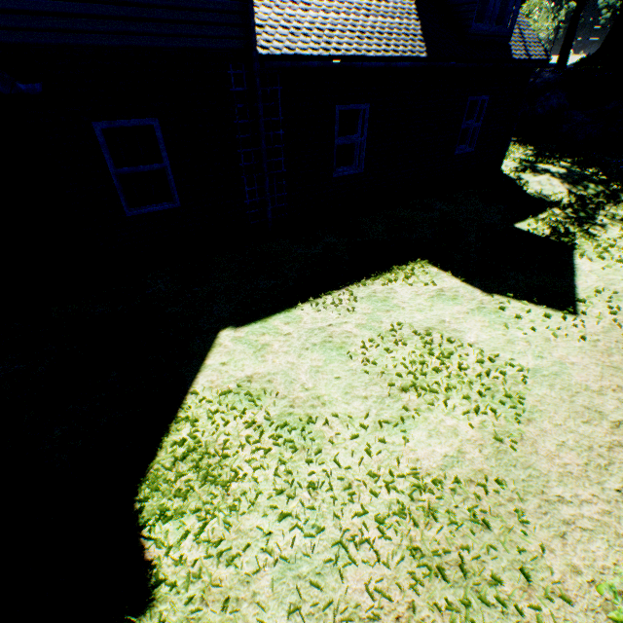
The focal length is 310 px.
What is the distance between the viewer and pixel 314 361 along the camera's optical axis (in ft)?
14.9

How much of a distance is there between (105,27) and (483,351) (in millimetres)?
7481

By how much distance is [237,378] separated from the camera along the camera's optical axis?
14.1ft

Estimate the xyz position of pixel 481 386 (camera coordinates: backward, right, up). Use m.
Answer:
(-4.16, 2.27, -1.01)

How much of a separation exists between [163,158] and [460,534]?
7.20 m

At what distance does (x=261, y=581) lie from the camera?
2600 millimetres

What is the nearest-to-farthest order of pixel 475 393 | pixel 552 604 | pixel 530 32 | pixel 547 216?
pixel 552 604 → pixel 475 393 → pixel 547 216 → pixel 530 32

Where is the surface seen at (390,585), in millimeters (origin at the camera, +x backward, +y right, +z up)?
(-2580, 657, -2270)

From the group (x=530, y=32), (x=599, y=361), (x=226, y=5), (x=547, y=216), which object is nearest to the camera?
(x=599, y=361)

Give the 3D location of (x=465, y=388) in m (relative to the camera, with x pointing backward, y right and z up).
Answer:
(-4.17, 2.07, -1.04)

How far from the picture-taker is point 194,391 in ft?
13.3

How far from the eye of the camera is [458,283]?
620 cm

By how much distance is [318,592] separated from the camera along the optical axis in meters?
2.55

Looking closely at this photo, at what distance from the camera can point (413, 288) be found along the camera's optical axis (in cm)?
605

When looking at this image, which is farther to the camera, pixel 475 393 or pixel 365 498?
pixel 475 393

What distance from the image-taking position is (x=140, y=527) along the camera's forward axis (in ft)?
9.39

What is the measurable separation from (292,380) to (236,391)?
2.50ft

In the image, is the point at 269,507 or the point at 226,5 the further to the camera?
the point at 226,5

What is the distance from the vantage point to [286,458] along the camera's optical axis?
11.2 feet

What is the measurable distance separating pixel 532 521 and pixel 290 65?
7.71 meters

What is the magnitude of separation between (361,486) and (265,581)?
1173 millimetres

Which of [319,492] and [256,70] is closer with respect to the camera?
[319,492]

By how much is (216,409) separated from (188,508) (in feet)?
3.53
